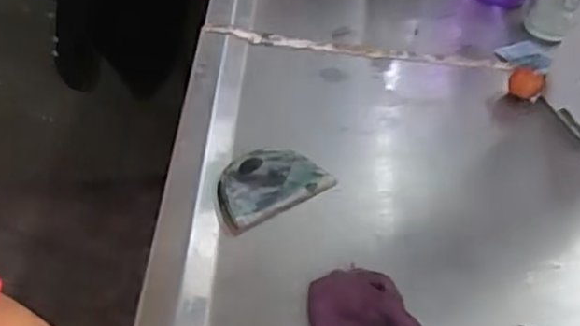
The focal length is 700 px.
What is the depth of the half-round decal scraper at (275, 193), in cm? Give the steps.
Edge pixels: (224, 224), (328, 172)
True size ≈ 8.7 cm
Size in the image = √((328 - 224)² + (224 - 172)²) = 116 px
Depth = focal length · true size / size in the image = 700 · 8.7 / 116 = 52.5 cm
